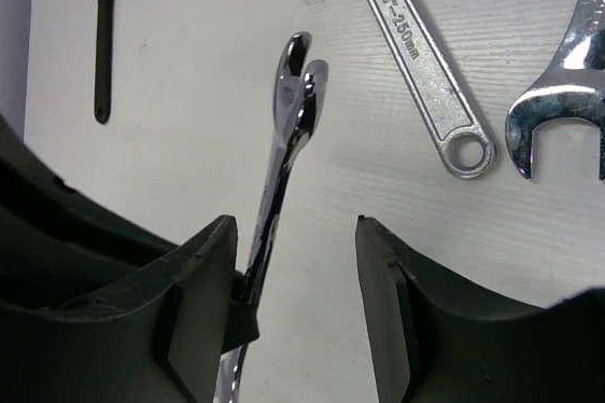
Suppose someone pokes the long silver adjustable wrench near (411, 29) so it slides left in the picture; does it go away from the centre or toward the centre of the frame?
Answer: Toward the centre.
Sliding the small black-handled adjustable wrench near (106, 29) straight sideways out of the frame, which way is the longer trip, left or right?
Answer: Right.
Is the statement 'the small black-handled adjustable wrench near (106, 29) is to the right of the gripper, as the camera sees it' false or true?
Answer: False.
Would a camera move just long enough to touch the long silver adjustable wrench near (411, 29) be too short to touch the small black-handled adjustable wrench near (106, 29)?
Answer: Yes.
If the long silver adjustable wrench near (411, 29) were put where the small black-handled adjustable wrench near (106, 29) is and the small black-handled adjustable wrench near (106, 29) where the long silver adjustable wrench near (411, 29) is, would the small black-handled adjustable wrench near (106, 29) be moving away from the camera?
Answer: No.
Suppose the long silver adjustable wrench near (411, 29) and a cup placed at the exact middle of the image trade positions. Which way does the long silver adjustable wrench near (411, 29) travel, left or right?
Answer: Left.
